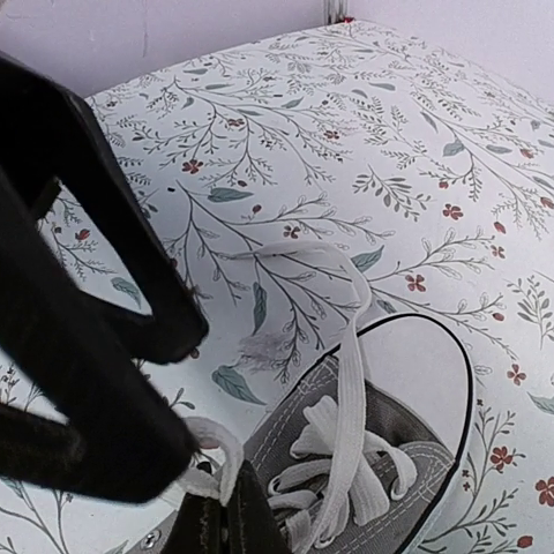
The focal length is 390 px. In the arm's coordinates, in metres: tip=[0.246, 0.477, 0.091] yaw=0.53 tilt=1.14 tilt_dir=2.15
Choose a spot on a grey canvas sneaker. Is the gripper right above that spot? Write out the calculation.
Grey canvas sneaker: pixel (358, 455)
Where the gripper would land: (224, 476)
Offset right in the image ≈ 0.039 m
Offset up in the image ≈ 0.006 m
Image right, in the arm's axes = (cos(yaw), sin(yaw)) = (cos(0.53), sin(0.53)) = (0.863, 0.506)
Image up, in the arm's axes = (-sin(yaw), cos(yaw)) = (-0.506, 0.863)
Move = offset right · image right + offset up · image up = 0.039 · (0.863, 0.506) + 0.006 · (-0.506, 0.863) = (0.031, 0.025) m
Target = tip + move = (0.246, 0.477) + (0.031, 0.025) = (0.277, 0.502) m
Length of the move = √(0.031² + 0.025²) = 0.040 m
Lined up (within 0.02 m)? 0.040 ≥ 0.02, so no
